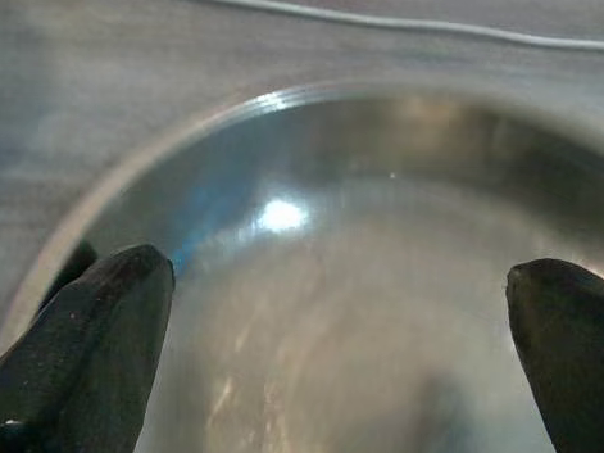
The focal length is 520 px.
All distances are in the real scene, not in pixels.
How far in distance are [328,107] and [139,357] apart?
77 mm

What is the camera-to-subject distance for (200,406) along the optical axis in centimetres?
11.1

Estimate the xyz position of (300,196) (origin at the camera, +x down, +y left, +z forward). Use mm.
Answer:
(-8, 0, 143)

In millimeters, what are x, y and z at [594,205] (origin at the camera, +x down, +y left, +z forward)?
(-6, -82, 147)

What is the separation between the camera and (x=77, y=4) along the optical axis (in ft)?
0.617

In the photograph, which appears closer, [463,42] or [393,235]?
[393,235]

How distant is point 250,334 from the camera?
12.2 cm

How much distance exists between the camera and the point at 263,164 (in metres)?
0.139

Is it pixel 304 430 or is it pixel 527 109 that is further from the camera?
pixel 527 109

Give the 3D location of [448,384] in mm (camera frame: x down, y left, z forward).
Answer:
(37, -34, 121)

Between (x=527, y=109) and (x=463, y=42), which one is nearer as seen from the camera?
(x=527, y=109)

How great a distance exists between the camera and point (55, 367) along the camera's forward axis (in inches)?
2.38

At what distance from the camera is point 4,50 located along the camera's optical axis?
0.542 ft

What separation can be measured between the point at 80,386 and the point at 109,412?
1.1 cm

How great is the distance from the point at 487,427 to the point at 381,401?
0.96 inches

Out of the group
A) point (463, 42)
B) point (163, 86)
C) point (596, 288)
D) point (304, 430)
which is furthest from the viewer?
point (463, 42)

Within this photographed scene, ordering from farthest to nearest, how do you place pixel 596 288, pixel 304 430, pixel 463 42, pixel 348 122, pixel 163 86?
pixel 463 42 > pixel 163 86 > pixel 348 122 > pixel 304 430 > pixel 596 288

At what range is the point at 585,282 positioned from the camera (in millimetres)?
85

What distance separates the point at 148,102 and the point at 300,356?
0.306 feet

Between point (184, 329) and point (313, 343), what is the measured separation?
0.031 metres

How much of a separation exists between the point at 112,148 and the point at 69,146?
0.011m

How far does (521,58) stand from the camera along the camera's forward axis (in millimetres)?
212

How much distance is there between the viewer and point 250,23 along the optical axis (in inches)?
7.78
